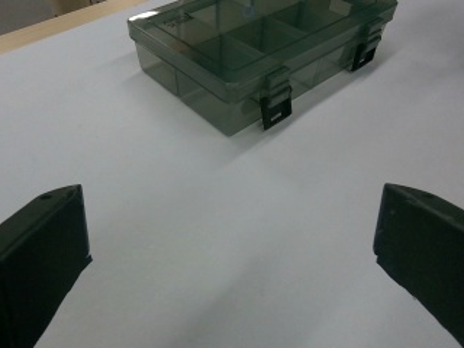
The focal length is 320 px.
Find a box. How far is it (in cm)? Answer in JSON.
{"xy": [238, 54], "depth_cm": 23.6}
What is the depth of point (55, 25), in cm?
41.6
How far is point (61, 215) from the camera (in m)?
0.079
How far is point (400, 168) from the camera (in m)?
0.213
